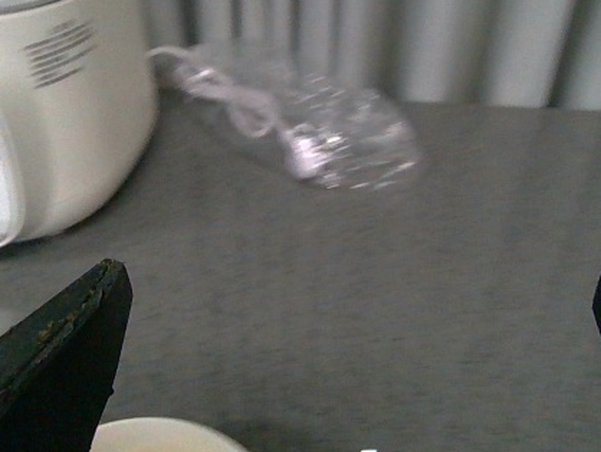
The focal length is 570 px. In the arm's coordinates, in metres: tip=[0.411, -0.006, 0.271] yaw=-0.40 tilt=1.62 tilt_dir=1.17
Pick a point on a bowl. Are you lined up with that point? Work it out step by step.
Bowl: at (170, 446)
Spot straight below the gripper: below the picture
Gap right in the picture ≈ -0.062 m
Gap up in the picture ≈ 0.068 m
Picture right, in the arm's axes = (cos(yaw), sin(yaw)) = (cos(-0.40), sin(-0.40)) = (0.921, -0.389)
Picture up, in the arm's axes = (-sin(yaw), cos(yaw)) = (0.389, 0.921)
Move = gap right × picture right + gap up × picture up = -0.062 × (0.921, -0.389) + 0.068 × (0.389, 0.921) = (-0.031, 0.087) m
Goal = tip + move = (0.411, -0.006) + (-0.031, 0.087) = (0.380, 0.081) m
Length of the move = √((-0.031)² + 0.087²) = 0.092 m
Lined up (within 0.02 m)? 0.092 ≥ 0.02, so no
